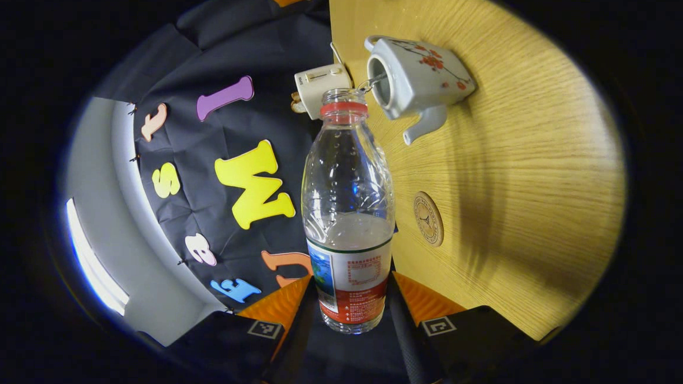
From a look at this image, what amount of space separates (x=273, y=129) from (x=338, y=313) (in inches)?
26.65

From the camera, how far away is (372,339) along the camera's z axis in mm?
596

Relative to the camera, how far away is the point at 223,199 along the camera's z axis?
0.707 meters

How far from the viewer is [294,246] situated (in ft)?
2.407

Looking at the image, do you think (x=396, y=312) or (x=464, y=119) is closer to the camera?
(x=396, y=312)

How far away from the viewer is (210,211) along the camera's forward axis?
2.394 feet

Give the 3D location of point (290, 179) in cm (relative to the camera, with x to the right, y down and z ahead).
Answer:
(-18.6, -5.1, 66.3)

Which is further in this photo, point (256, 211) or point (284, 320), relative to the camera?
point (256, 211)

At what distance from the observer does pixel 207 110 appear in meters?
0.582

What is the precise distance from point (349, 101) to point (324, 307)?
16.0 centimetres

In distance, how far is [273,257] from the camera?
750 mm

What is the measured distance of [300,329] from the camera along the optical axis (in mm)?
71

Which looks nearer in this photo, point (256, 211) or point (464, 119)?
point (464, 119)

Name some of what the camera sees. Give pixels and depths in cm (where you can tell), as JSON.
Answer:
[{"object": "clear water bottle", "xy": [347, 218]}, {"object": "round coaster", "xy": [428, 218]}, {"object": "teapot", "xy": [419, 80], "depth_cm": 7.4}]

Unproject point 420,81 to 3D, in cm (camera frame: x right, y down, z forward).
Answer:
(3.9, -6.5, 7.4)

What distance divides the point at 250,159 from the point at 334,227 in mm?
675

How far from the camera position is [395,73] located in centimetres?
7.6
